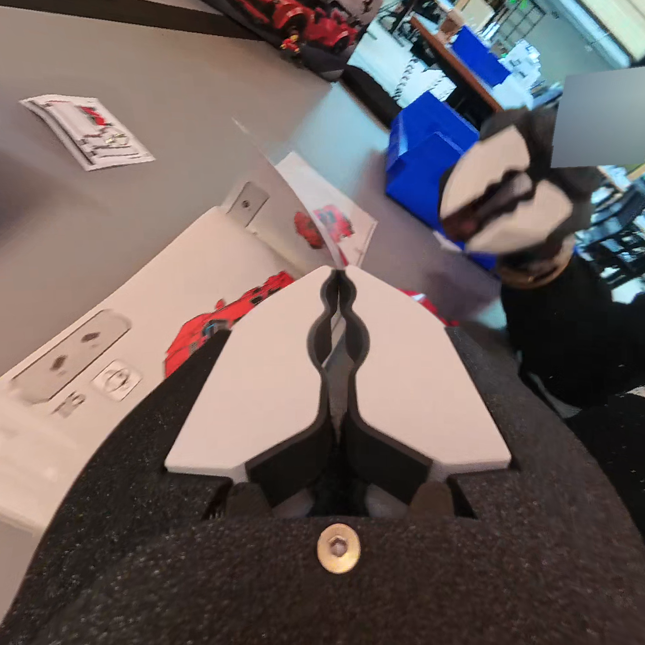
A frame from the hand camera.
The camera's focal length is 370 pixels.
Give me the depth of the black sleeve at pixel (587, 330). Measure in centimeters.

about 37 centimetres

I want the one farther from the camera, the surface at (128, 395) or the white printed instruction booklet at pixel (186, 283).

the white printed instruction booklet at pixel (186, 283)

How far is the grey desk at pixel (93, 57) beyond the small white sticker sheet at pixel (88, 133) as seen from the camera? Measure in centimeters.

about 5 centimetres

